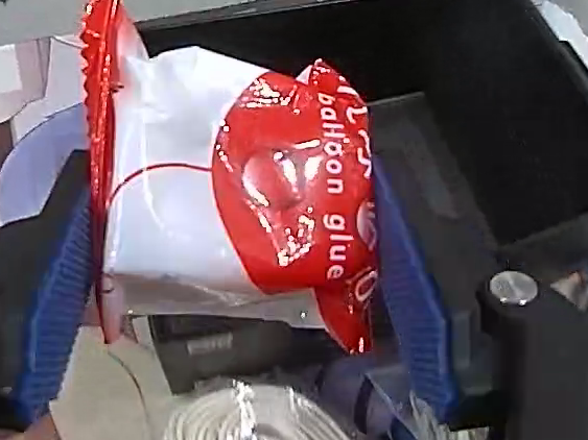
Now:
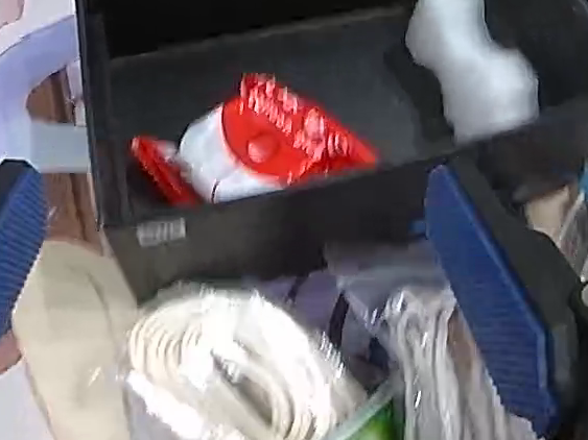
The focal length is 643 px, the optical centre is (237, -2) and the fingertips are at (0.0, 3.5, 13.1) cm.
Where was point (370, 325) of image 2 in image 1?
[395, 410]
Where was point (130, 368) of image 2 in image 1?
out of view
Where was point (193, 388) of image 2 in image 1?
out of view
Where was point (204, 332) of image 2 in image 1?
[241, 421]
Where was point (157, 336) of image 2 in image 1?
[195, 424]
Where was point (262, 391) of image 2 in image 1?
out of view
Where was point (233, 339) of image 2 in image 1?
[268, 427]
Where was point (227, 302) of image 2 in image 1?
[262, 395]
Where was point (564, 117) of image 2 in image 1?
[587, 220]
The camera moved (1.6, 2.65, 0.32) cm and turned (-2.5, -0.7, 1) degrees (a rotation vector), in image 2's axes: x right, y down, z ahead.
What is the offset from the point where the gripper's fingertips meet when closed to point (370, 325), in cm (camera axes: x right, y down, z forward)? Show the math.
Match in image 1: (395, 410)
Lens distortion: too large to triangulate
Depth ≈ 17.8 cm
Right of the camera ≈ 4.1 cm
Down from the camera ≈ 10.2 cm
From the fingertips = (right, down, depth) - fingertips = (4.1, 10.2, 17.8) - (0.0, 3.5, 13.1) = (4.1, 6.7, 4.7) cm
Would closing now pinch that exact spot? no
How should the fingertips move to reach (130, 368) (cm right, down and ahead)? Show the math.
Match in image 1: out of view, so can't triangulate
Depth ≈ 17.4 cm
Right of the camera ≈ -3.4 cm
Down from the camera ≈ 11.5 cm
From the fingertips = (right, down, depth) - fingertips = (-3.4, 11.5, 17.4) - (0.0, 3.5, 13.1) = (-3.4, 8.0, 4.3) cm
Would closing now pinch that exact spot? no
